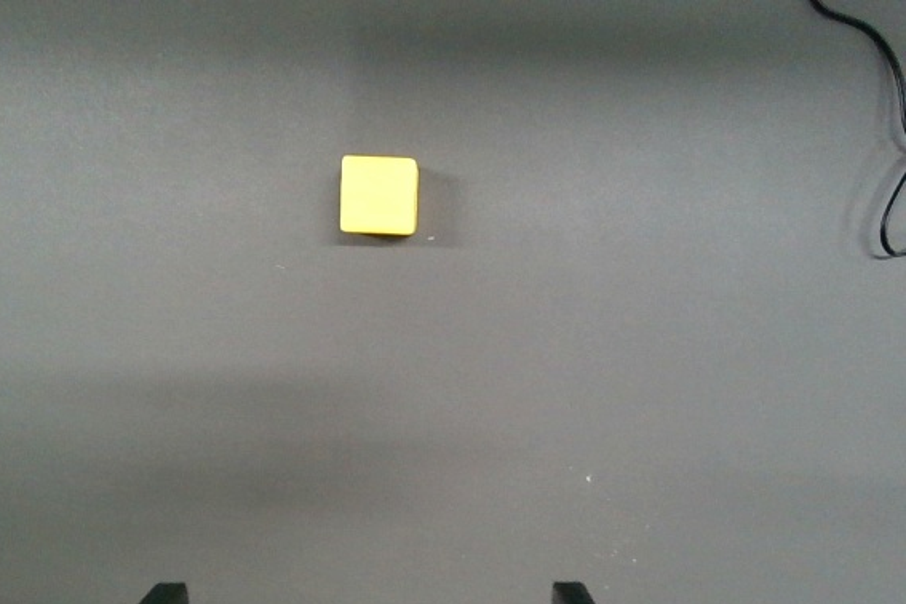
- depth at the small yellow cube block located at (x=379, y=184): 41.5cm
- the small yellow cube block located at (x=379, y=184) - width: 5.2cm
